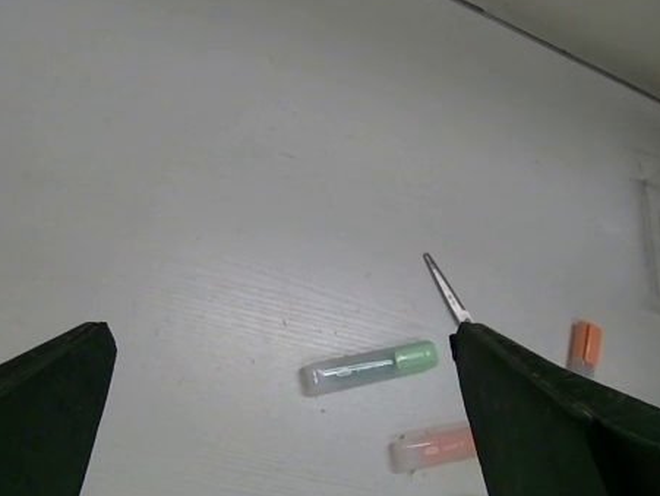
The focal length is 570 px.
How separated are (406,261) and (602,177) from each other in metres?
0.302

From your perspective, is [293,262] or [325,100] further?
[325,100]

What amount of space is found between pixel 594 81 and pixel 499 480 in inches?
28.03

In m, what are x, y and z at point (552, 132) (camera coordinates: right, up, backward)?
(0.247, 0.128, -0.651)

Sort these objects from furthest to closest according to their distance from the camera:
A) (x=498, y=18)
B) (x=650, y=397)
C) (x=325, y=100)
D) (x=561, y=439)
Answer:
(x=498, y=18) → (x=650, y=397) → (x=325, y=100) → (x=561, y=439)

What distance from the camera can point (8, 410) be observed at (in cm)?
9.4

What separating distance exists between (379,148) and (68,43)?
275 mm

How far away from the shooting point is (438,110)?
1.921 feet

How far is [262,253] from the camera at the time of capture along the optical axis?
448mm

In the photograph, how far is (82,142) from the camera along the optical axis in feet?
1.366

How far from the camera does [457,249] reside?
53.6cm

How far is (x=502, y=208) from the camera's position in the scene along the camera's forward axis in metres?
0.579

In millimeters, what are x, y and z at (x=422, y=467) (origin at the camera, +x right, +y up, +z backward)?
(72, -172, -443)

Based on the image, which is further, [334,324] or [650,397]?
[650,397]

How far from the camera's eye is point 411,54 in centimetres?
59.6

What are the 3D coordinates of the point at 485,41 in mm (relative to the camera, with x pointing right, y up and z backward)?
(173, 230, -654)

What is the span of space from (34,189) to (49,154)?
2.9 centimetres

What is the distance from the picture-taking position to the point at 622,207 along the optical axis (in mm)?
661

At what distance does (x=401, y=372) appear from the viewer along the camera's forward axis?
452 mm

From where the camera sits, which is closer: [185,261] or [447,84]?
[185,261]

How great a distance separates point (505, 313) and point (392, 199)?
0.489 feet

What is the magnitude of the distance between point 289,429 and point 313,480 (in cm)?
4.1

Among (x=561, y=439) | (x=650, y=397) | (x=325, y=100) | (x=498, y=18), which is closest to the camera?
(x=561, y=439)
